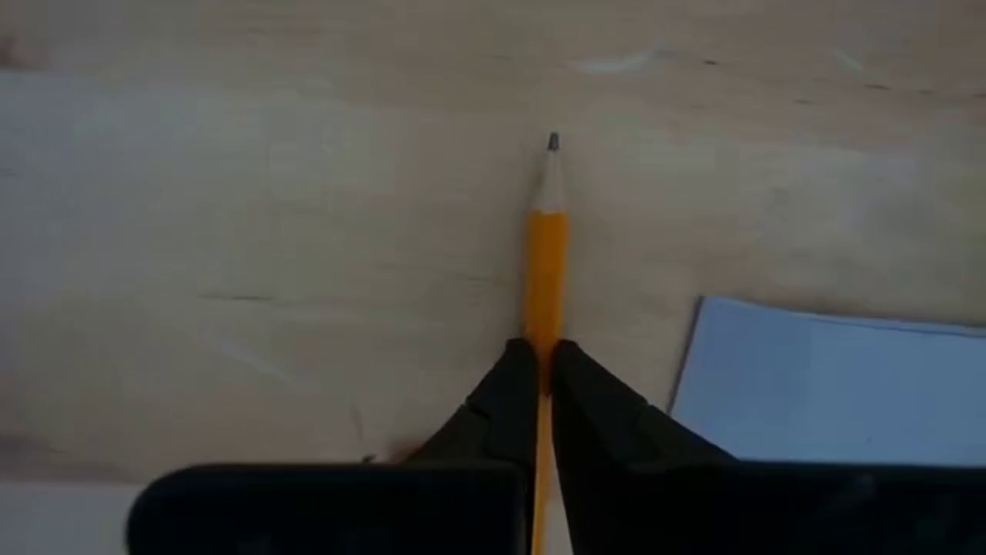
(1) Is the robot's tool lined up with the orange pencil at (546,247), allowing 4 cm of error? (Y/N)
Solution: Y
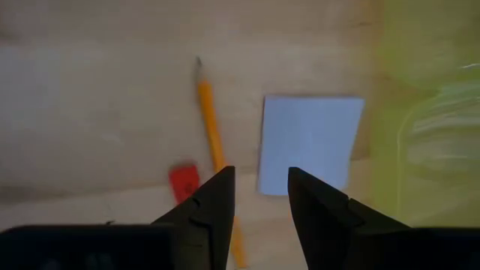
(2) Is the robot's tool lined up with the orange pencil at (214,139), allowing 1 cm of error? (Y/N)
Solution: N
